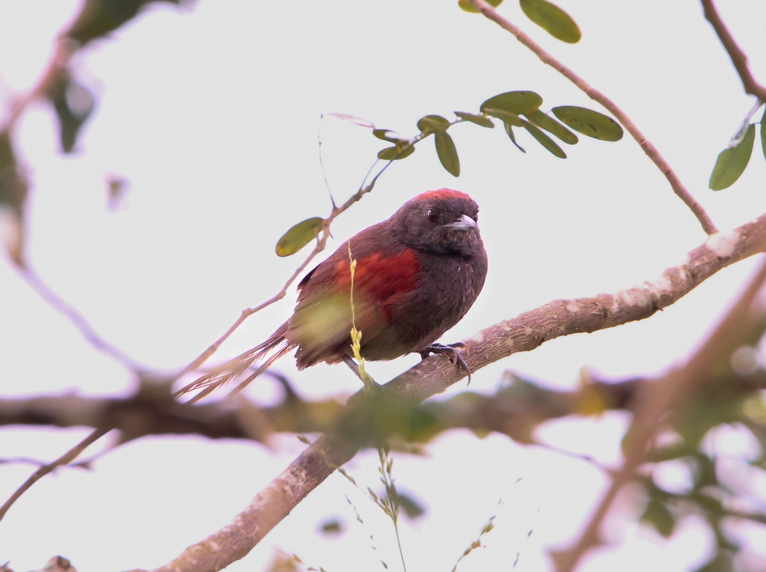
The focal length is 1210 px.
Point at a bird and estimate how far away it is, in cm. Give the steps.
Position in the image: (380, 292)
Edge pixels: (195, 398), (477, 232)
Size in pixels = √((477 − 195)² + (398 − 232)²) = 327 px
Actual size ≈ 13.0 cm
Depth = focal length × actual size ÷ size in pixels = 1210 × 13.0 ÷ 327 = 48.1 cm
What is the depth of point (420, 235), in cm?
51.3
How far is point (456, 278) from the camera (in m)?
0.493
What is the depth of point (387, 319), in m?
0.471
